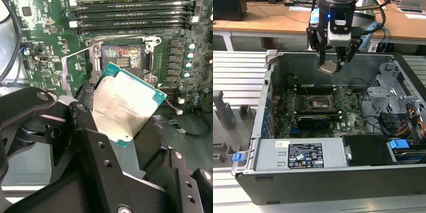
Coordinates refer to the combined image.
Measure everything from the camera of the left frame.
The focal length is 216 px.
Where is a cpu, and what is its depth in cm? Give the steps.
Location: (124, 105)
Edges: (94, 90), (146, 121)
Apparent size = sqrt((146 - 94)^2 + (121 - 90)^2) = 61 px
Real size: about 4.2 cm
Distance from the camera = focal length * real size / apparent size = 216 * 4.2 / 61 = 14.9 cm
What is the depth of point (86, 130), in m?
0.091
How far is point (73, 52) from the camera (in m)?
0.298
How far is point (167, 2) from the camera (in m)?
0.258
